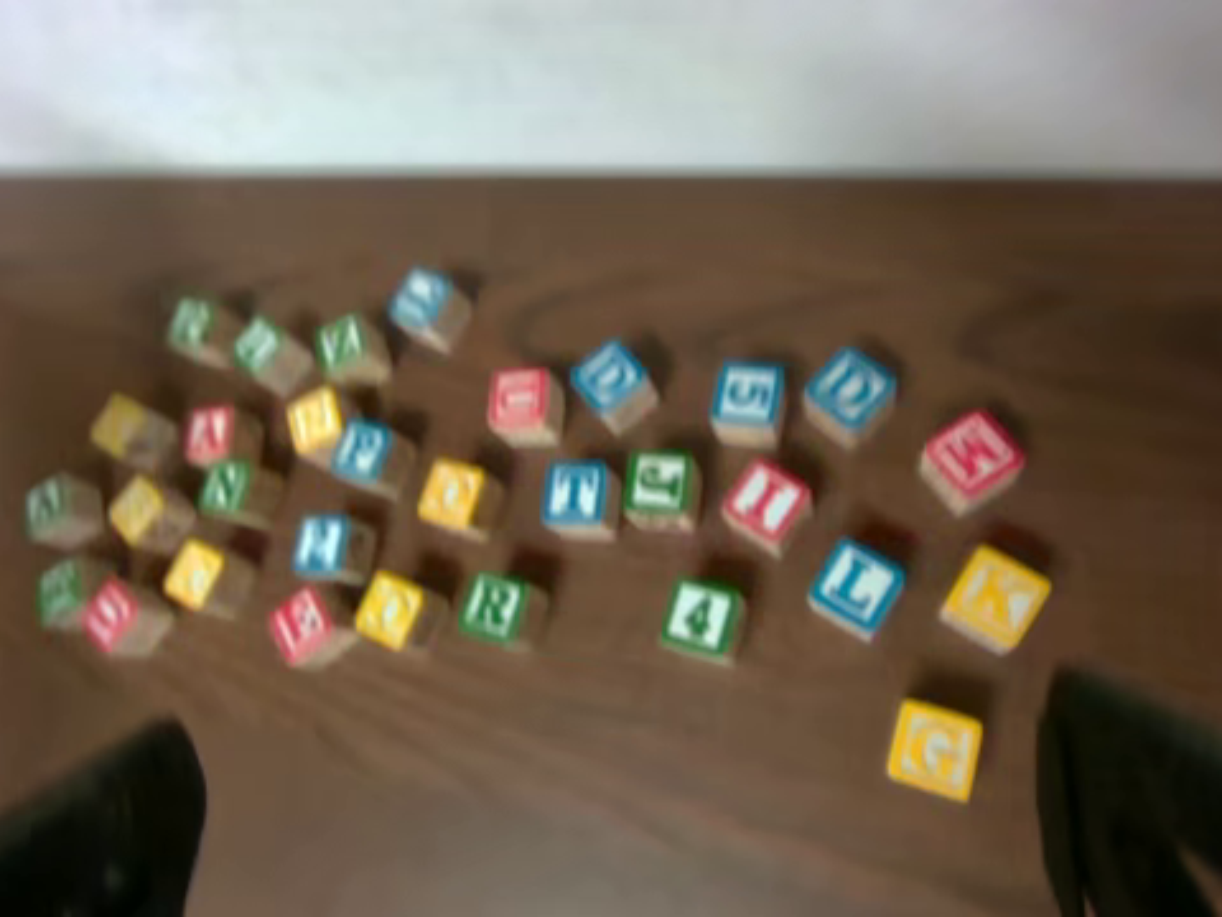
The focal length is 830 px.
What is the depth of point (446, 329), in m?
0.47
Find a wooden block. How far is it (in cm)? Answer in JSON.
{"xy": [938, 734], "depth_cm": 32.0}
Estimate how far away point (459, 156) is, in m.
0.52
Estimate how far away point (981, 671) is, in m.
0.35
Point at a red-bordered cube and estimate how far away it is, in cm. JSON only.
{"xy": [767, 500], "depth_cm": 37.0}
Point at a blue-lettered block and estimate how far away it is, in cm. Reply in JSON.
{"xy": [859, 584], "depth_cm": 34.7}
